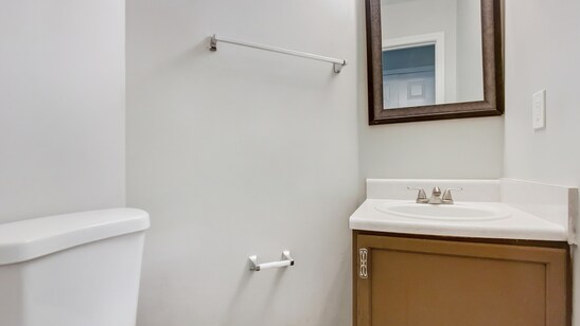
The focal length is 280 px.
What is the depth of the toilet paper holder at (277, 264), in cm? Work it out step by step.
Endpoints: (248, 264), (292, 257)
Physical span ≈ 18.5 cm
Span in pixels = √((292 - 248)² + (264 - 257)²) = 45 px
Distance = focal length · physical span / span in pixels = 280 · 18.5 / 45 = 115.1 cm
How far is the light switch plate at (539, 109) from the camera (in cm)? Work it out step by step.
Endpoints: (539, 90), (538, 129)
Physical span ≈ 12.8 cm
Span in pixels = √((539 - 538)² + (129 - 90)²) = 39 px
Distance = focal length · physical span / span in pixels = 280 · 12.8 / 39 = 91.9 cm
